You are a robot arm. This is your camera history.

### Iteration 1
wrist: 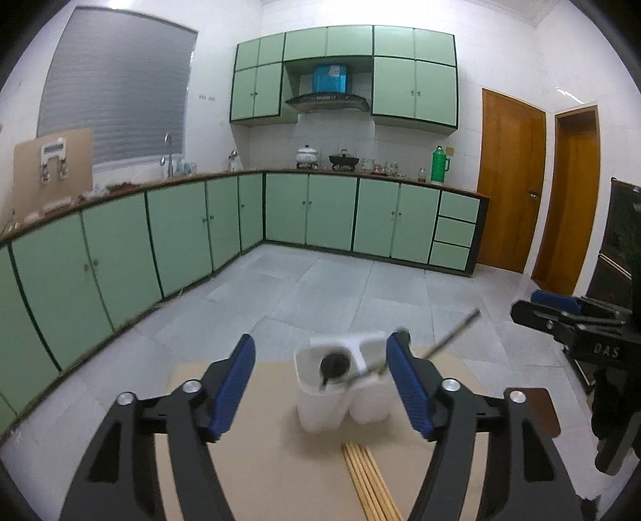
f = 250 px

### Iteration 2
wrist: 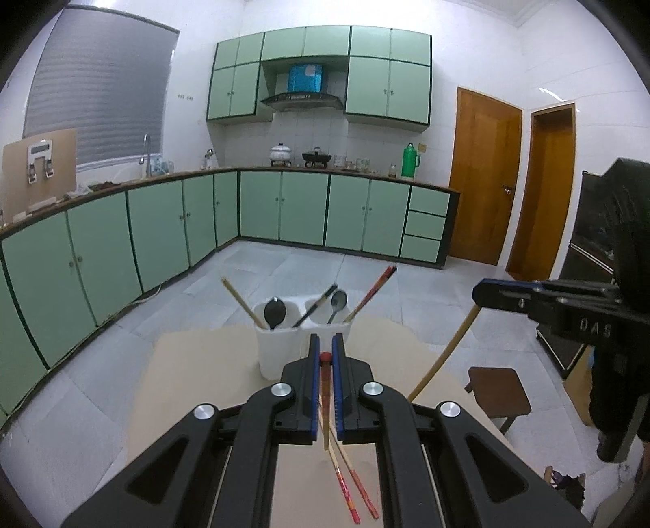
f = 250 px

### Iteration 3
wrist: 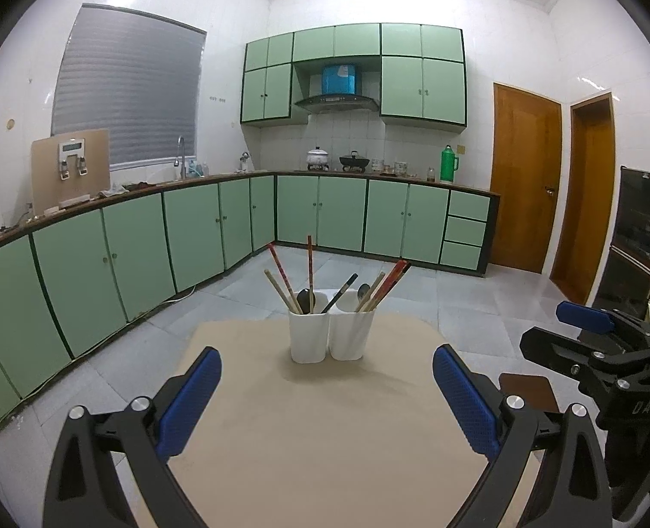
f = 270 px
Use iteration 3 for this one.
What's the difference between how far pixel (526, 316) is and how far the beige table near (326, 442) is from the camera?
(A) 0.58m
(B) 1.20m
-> (B) 1.20m
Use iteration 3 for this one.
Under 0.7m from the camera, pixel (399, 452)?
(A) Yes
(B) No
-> (A) Yes
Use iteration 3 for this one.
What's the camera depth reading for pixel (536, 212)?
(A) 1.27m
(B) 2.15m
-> (B) 2.15m
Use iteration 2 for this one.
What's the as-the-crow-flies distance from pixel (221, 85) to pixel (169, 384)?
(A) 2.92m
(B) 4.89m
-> (A) 2.92m
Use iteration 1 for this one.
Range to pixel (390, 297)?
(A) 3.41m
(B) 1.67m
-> (B) 1.67m
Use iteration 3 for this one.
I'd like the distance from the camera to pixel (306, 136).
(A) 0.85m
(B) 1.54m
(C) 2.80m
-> (C) 2.80m
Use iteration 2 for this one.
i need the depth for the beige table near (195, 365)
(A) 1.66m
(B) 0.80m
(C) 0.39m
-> (C) 0.39m
